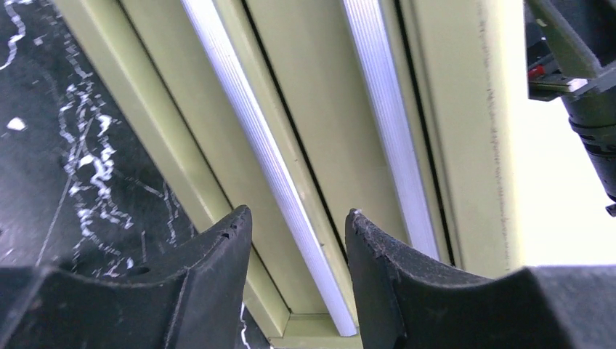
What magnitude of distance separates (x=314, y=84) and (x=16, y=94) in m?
0.121

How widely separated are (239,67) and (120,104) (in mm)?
72

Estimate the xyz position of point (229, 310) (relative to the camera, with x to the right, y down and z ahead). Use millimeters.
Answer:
(-24, 45, 105)

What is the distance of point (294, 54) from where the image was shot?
141mm

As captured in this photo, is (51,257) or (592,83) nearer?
(51,257)

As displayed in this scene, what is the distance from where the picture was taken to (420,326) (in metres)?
0.057

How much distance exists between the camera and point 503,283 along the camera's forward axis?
3.8 cm

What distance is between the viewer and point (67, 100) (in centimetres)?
14.0

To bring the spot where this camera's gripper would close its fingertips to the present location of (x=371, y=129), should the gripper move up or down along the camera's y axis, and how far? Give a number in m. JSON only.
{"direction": "up", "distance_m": 0.040}

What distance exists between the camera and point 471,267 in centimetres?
15.4

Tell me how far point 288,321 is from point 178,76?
0.191m

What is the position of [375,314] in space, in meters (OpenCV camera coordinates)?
(0.020, 0.038, 0.087)

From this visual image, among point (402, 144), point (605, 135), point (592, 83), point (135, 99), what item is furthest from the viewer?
point (605, 135)

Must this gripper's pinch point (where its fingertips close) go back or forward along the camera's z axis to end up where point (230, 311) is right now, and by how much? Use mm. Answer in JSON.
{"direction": "back", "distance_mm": 43}

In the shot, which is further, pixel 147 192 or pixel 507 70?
pixel 147 192

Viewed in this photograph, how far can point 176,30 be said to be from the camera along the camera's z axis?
14.7cm

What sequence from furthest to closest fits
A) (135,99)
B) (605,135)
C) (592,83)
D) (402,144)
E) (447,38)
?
(605,135), (592,83), (135,99), (402,144), (447,38)

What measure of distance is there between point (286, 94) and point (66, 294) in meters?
0.130

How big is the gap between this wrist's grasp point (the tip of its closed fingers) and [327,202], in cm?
3.6

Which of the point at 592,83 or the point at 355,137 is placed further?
the point at 592,83

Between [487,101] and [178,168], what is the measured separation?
0.494 ft

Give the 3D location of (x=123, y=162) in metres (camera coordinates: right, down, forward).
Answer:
(-0.092, -0.008, 0.160)

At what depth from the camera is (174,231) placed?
181mm

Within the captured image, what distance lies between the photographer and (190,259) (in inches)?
3.31

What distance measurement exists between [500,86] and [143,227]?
0.172 m

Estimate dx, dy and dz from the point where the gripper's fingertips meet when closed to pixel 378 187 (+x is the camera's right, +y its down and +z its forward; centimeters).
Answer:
(4.2, -1.3, 1.4)

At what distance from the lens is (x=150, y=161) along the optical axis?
0.175m
